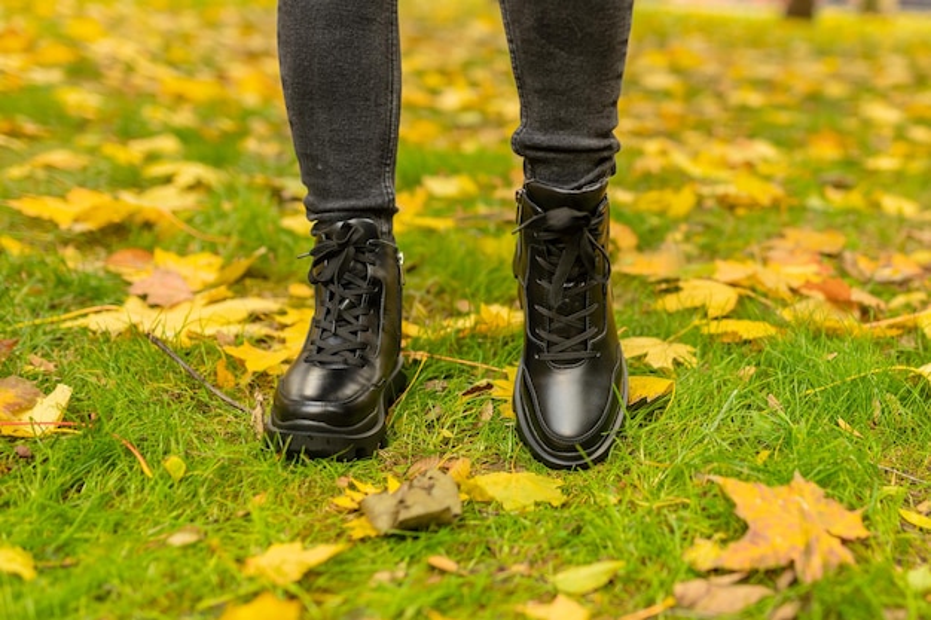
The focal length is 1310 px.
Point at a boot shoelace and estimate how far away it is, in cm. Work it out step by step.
Pixel: (568, 280)
Endpoints: (567, 207), (568, 363)
Size in pixels = √((568 - 567)² + (363 - 207)²) = 156 px
True size ≈ 14.2 cm
Distance from the camera = focal length × true size / size in pixels = 1310 × 14.2 / 156 = 119.2 cm
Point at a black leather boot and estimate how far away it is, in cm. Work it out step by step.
Pixel: (565, 327)
Endpoints: (559, 191), (574, 467)
Size in pixels = √((574 - 559)² + (467 - 191)²) = 276 px
True size ≈ 25.3 cm
Distance from the camera = focal length × true size / size in pixels = 1310 × 25.3 / 276 = 120.1 cm
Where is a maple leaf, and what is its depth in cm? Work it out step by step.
Pixel: (783, 530)
Endpoints: (686, 552), (863, 527)
Size in pixels = √((863 - 686)² + (552 - 527)²) = 179 px
True size ≈ 14.0 cm
Distance from the camera = focal length × true size / size in pixels = 1310 × 14.0 / 179 = 102.5 cm
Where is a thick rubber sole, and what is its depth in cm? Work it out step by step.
Pixel: (339, 436)
Endpoints: (280, 451), (406, 384)
Size in pixels = √((406 - 280)² + (451 - 384)²) = 143 px
True size ≈ 12.8 cm
Distance from the camera = focal length × true size / size in pixels = 1310 × 12.8 / 143 = 117.3 cm
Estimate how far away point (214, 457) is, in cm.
115.2
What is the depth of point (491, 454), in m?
1.20
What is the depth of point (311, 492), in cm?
112.7
